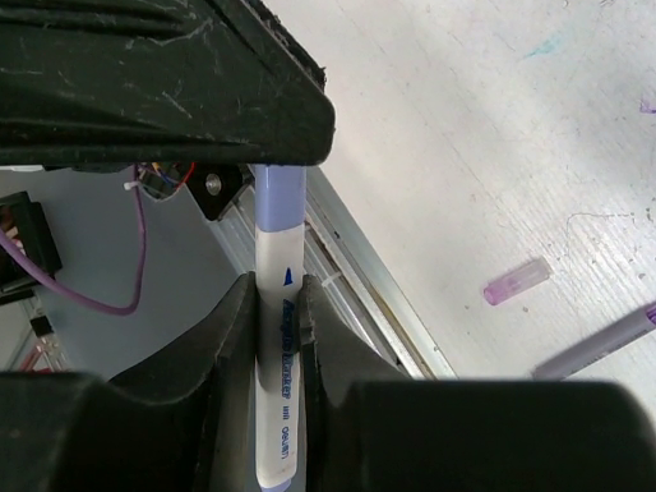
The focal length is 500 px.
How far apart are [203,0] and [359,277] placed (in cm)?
32.2

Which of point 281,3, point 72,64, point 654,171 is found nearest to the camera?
point 72,64

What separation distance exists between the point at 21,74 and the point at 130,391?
0.192 ft

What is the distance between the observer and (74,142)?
0.09m

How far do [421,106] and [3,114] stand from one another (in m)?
0.28

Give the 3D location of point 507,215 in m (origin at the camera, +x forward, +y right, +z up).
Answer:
(0.311, 0.109, 0.019)

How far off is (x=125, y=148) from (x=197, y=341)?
0.125 feet

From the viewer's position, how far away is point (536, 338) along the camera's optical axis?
0.32 meters

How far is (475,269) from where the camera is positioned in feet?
1.08

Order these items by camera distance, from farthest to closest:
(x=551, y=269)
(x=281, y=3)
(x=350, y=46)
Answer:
(x=281, y=3)
(x=350, y=46)
(x=551, y=269)

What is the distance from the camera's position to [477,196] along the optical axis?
31.9 cm

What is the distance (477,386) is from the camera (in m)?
0.04

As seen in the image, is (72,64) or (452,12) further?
(452,12)

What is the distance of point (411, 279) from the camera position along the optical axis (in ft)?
1.18

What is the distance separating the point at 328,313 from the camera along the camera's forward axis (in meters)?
0.11

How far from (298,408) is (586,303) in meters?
0.22

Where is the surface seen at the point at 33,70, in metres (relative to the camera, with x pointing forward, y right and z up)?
(0.083, -0.051, 0.031)

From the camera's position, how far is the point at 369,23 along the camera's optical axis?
33.7 centimetres

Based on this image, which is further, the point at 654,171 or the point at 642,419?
the point at 654,171

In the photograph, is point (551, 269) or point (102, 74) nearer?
point (102, 74)

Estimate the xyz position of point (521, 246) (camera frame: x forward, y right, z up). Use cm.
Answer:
(31.0, 11.7, 0.0)

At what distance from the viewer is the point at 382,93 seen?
0.34 m

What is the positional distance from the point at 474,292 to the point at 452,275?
1.8 cm
